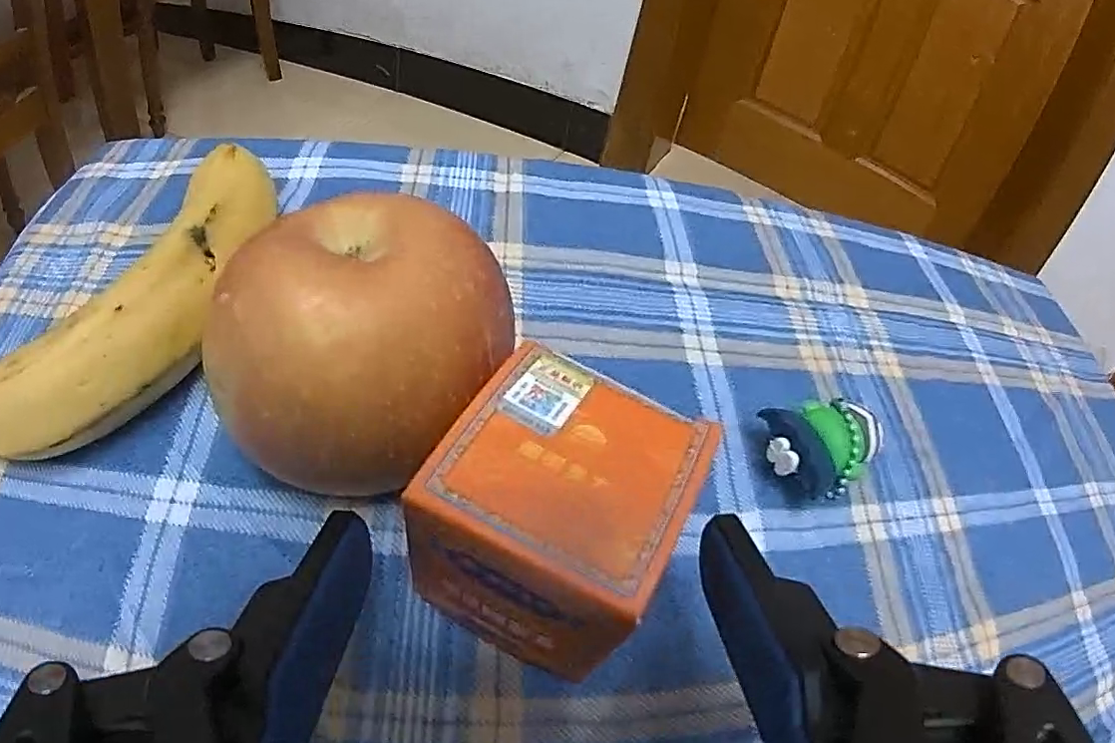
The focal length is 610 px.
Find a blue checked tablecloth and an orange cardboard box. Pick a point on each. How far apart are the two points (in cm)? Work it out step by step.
Blue checked tablecloth: pixel (898, 353), depth ≈ 22.0 cm
Orange cardboard box: pixel (565, 507), depth ≈ 9.8 cm
Offset in the image plane ≈ 14.3 cm
Depth offset = 22.0 − 9.8 = 12.2 cm
Total distance = √(offset in the image plane² + depth offset²) = √(14.3² + 12.2²) = 18.8 cm
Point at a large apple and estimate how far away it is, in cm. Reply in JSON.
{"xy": [355, 342], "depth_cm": 10.7}
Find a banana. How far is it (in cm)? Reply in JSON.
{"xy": [120, 323], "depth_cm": 12.7}
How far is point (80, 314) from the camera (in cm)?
12.4
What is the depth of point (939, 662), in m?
0.134
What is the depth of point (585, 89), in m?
1.239
